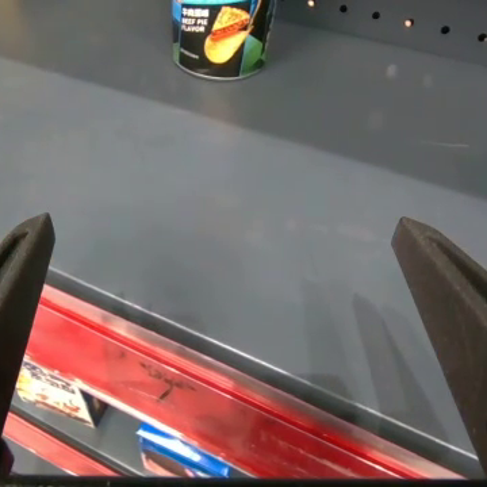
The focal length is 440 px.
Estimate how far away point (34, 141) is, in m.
0.237
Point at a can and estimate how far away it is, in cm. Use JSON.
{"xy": [219, 26], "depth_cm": 26.6}
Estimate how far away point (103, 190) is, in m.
0.221
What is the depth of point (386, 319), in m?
0.179
